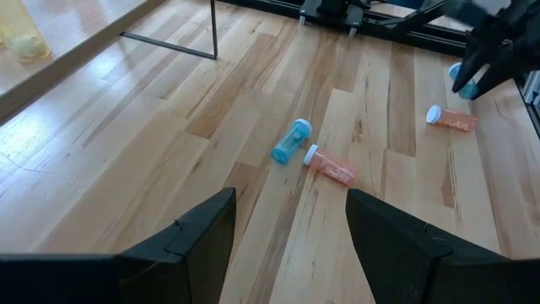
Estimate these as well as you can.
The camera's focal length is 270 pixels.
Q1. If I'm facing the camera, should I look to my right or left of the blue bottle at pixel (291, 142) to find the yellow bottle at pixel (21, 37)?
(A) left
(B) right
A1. (B)

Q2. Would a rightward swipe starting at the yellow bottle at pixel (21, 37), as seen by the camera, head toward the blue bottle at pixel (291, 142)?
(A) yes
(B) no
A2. (A)

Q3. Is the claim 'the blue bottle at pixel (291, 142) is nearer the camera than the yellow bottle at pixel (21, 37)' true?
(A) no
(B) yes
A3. (A)

